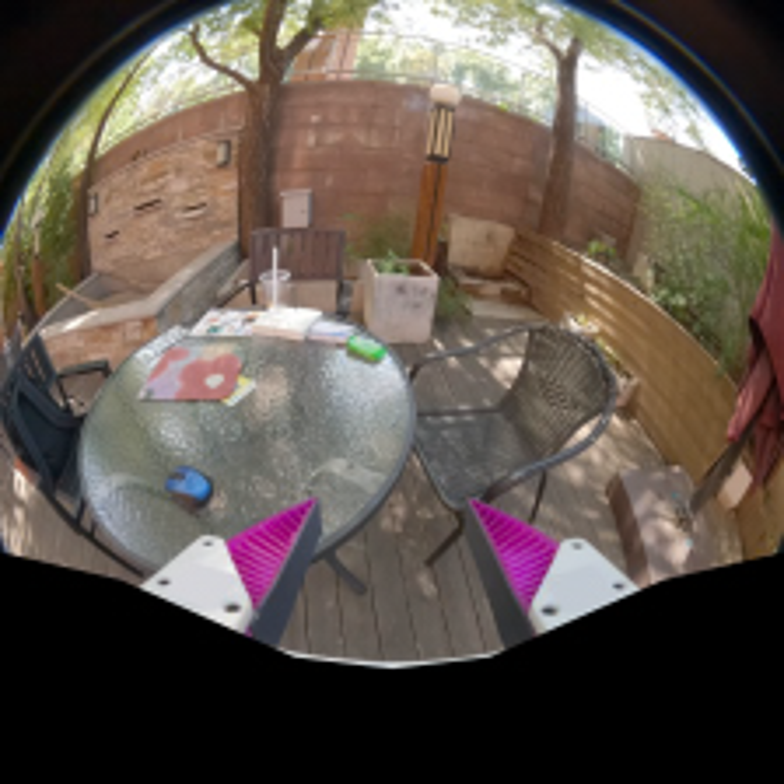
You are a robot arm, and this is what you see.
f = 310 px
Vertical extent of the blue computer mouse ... 1.3 inches
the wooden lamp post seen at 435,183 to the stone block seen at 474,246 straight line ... 62.2 inches
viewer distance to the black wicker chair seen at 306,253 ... 52.9 inches
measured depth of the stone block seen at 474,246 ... 132.4 inches
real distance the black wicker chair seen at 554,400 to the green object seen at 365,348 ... 25.9 inches
